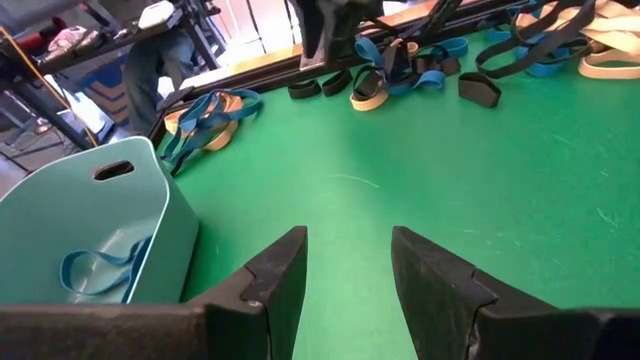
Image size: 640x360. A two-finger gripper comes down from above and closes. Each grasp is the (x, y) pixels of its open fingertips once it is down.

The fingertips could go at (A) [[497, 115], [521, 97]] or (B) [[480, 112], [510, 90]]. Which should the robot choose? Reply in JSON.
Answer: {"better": "B", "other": "misses"}

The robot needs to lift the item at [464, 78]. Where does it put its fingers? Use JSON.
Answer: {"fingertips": [[460, 106], [498, 81]]}

